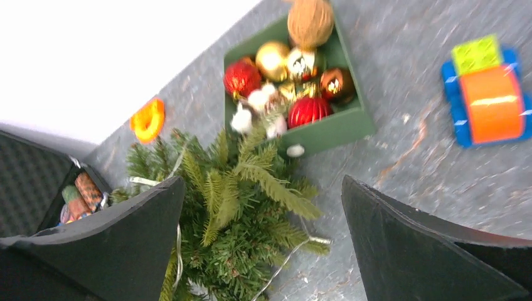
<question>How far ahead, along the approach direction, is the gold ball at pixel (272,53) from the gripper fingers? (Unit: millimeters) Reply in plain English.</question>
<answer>Moving straight along its axis, the tool tip reaches the level of the gold ball at pixel (272,53) after 271mm.</answer>
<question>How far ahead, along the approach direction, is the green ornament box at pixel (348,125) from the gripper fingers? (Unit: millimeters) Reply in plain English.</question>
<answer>Moving straight along its axis, the tool tip reaches the level of the green ornament box at pixel (348,125) after 126mm.</answer>
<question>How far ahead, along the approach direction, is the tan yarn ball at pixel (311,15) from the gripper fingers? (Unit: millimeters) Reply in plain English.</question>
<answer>Moving straight along its axis, the tool tip reaches the level of the tan yarn ball at pixel (311,15) after 249mm.</answer>
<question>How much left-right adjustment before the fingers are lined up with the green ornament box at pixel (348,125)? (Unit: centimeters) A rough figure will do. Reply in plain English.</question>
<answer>Compared with the fingertips, the green ornament box at pixel (348,125) sits off to the side by 9cm to the right.</answer>
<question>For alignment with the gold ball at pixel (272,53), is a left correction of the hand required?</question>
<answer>No.</answer>
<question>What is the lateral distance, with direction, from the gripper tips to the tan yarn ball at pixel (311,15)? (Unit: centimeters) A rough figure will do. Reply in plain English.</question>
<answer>With respect to the gripper tips, the lateral displacement of the tan yarn ball at pixel (311,15) is 6cm to the right.</answer>
